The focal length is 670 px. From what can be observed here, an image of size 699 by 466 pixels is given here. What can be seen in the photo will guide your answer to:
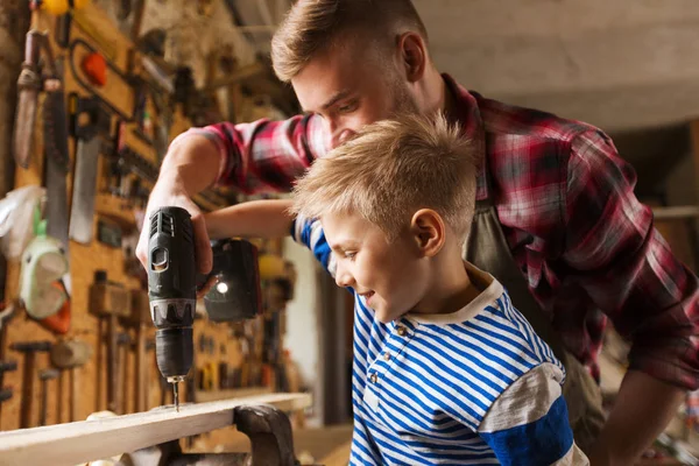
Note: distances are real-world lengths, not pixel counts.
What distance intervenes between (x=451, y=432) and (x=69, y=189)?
5.69 ft

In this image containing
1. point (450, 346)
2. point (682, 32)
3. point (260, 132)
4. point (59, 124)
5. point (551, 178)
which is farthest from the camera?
point (682, 32)

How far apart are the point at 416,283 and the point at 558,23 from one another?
3.43 m

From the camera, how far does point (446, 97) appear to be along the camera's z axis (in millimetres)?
1401

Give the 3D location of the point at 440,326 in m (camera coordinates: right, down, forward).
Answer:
(0.14, 0.14, 1.00)

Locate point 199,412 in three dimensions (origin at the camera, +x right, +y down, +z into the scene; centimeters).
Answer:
(-24, 29, 109)

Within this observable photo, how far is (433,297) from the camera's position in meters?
1.03

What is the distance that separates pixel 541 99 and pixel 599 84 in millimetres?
406

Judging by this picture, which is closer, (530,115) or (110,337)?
(530,115)

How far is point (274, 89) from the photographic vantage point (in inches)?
154

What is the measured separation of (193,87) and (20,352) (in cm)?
174

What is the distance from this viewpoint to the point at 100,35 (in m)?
2.46

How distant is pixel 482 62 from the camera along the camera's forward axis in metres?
4.25

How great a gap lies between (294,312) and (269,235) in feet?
15.2

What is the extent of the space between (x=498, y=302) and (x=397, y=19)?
615mm

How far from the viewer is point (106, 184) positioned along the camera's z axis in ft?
8.13

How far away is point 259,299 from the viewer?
1430 mm

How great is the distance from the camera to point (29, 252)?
1.89 metres

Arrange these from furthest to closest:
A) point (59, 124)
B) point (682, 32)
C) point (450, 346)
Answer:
point (682, 32) > point (59, 124) > point (450, 346)

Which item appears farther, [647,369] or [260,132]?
[260,132]

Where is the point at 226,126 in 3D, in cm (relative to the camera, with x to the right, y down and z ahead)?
(-30, -26, 165)

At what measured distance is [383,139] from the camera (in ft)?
3.32

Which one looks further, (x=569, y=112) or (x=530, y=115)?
(x=569, y=112)
